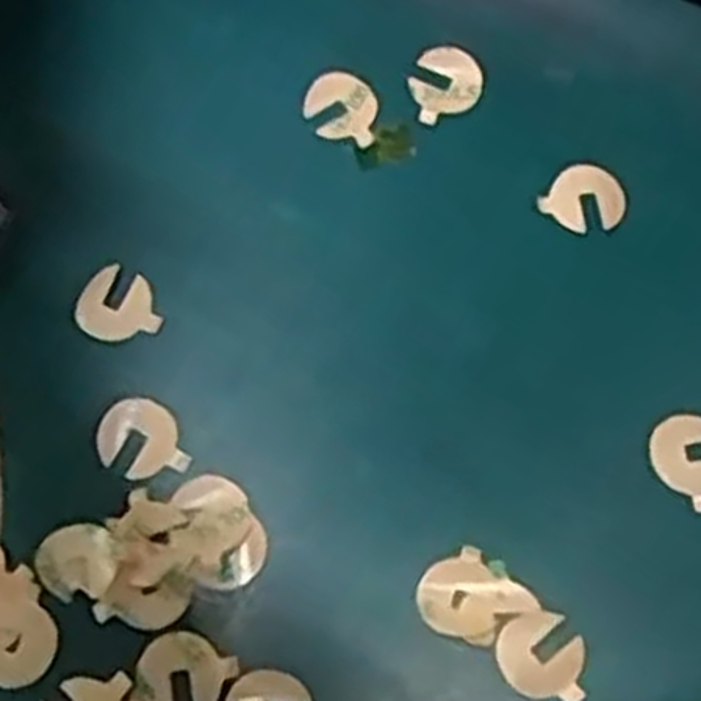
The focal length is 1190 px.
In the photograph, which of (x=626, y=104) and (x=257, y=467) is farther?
(x=626, y=104)

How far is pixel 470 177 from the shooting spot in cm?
28.6

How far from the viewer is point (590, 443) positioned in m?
0.27

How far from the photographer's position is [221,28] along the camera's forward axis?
0.976 ft

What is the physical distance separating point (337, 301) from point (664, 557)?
0.09 metres

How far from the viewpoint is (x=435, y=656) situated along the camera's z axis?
0.25 m

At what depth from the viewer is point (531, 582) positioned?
0.25 meters

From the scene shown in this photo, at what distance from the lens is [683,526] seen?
0.26 m

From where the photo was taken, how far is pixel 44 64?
28.4cm

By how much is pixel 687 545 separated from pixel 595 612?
0.082ft

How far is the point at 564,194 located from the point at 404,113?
0.04 metres

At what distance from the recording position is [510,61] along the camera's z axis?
295 mm

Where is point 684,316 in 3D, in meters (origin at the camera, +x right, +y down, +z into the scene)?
(0.076, -0.008, 0.275)

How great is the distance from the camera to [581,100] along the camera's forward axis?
292 mm

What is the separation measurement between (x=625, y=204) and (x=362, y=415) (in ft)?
0.27

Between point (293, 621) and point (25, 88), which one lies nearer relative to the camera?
point (293, 621)

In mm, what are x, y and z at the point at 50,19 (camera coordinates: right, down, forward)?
(-74, -82, 287)

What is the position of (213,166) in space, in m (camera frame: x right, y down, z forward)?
(-0.033, -0.044, 0.284)

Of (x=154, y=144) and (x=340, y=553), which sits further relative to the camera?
(x=154, y=144)

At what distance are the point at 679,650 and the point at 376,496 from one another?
2.73 inches
